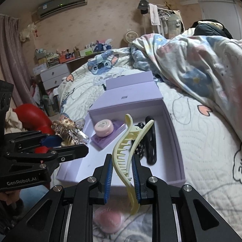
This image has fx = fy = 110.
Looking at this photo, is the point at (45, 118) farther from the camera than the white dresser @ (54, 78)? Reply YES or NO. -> NO
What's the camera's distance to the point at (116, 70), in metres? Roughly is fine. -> 0.73 m
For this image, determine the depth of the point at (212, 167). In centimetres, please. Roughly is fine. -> 16 cm
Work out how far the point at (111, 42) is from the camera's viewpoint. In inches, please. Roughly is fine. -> 62 in
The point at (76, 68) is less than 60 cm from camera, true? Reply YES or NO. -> NO
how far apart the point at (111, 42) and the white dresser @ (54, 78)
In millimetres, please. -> 1075 mm
